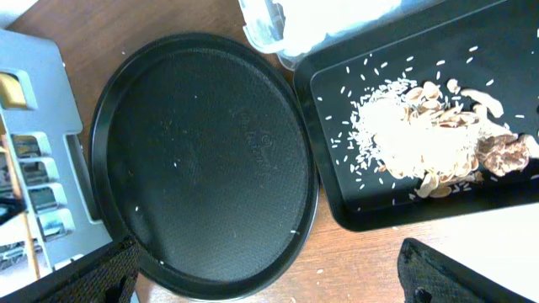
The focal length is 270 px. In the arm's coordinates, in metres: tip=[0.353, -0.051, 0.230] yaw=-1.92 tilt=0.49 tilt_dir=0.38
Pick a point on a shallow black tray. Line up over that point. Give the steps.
Shallow black tray: pixel (337, 194)
Where the gripper would land: (336, 167)
Gap right in the picture ≈ 0.002 m
Gap up in the picture ≈ -0.029 m
Picture right, in the arm's axes = (cos(yaw), sin(yaw)) = (cos(-1.92), sin(-1.92)) = (-0.342, -0.940)
Picture up, in the arm's axes = (-sin(yaw), cos(yaw)) = (0.940, -0.342)
Move = gap right * picture right + gap up * picture up = 0.002 * (-0.342, -0.940) + (-0.029) * (0.940, -0.342) = (-0.028, 0.008) m
Goal = tip + move = (0.353, -0.051) + (-0.028, 0.008) = (0.325, -0.043) m
Length of the move = sqrt((-0.028)^2 + 0.008^2) = 0.029 m
Lined up before the move (within 0.02 m)? 0.029 >= 0.02, so no
